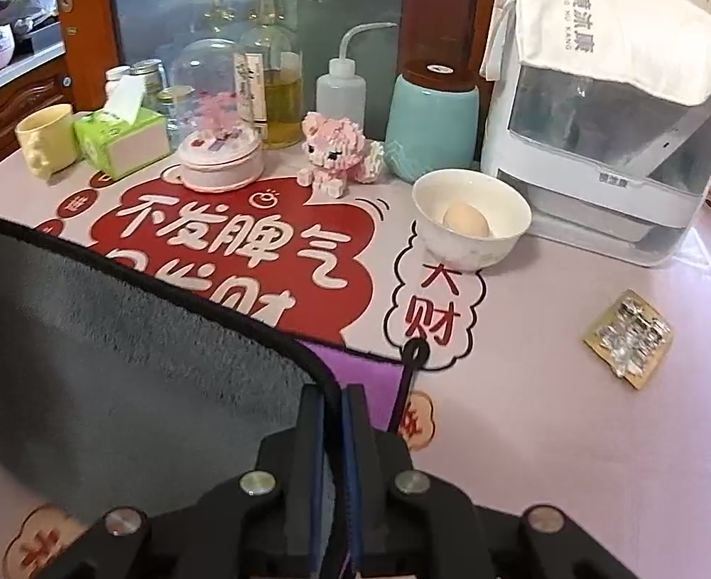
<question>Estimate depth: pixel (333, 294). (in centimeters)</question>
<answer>About 38.2 centimeters</answer>
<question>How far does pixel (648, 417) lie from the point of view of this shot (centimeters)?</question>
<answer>About 29.8 centimeters</answer>
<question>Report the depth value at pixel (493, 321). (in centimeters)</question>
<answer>About 36.9 centimeters</answer>
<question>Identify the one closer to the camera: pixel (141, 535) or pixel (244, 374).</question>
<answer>Pixel (141, 535)</answer>
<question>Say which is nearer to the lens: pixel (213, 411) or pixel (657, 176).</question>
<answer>Pixel (213, 411)</answer>
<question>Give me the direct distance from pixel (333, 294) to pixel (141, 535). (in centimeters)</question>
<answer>About 32.6 centimeters</answer>
